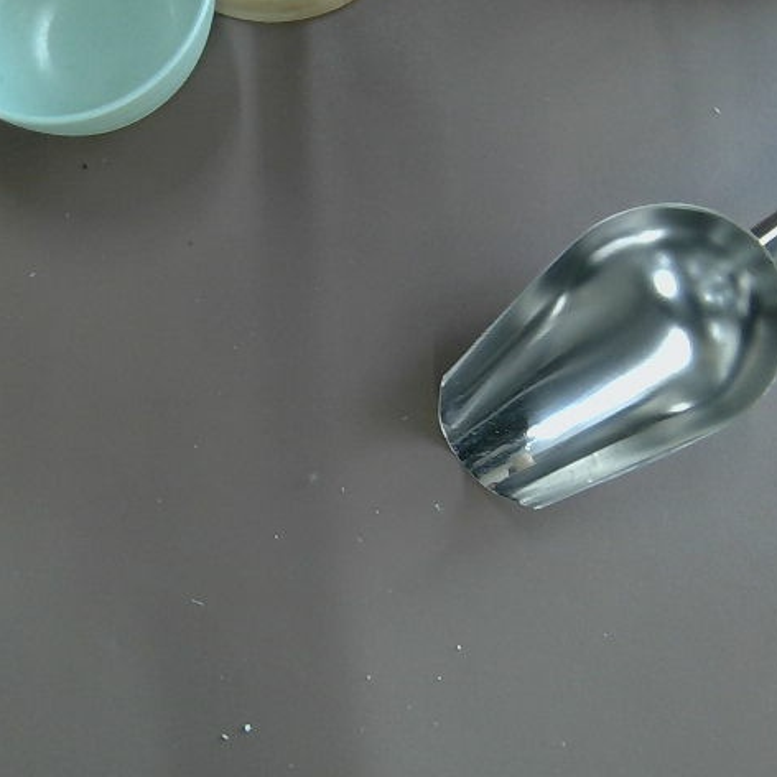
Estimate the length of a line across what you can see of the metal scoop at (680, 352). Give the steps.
Physical size ≈ 9.7 cm
Edge pixels: (618, 214), (716, 430)
Size in pixels = √((716 - 618)² + (430 - 214)²) = 237 px
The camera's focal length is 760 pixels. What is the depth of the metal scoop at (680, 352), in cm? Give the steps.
Distance = focal length × physical size / size in pixels = 760 × 9.7 / 237 = 31.1 cm
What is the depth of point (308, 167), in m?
0.36
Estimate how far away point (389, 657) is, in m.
0.34
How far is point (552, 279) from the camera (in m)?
0.32
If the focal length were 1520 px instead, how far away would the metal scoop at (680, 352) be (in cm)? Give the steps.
Distance = focal length × physical size / size in pixels = 1520 × 9.7 / 237 = 62.2 cm
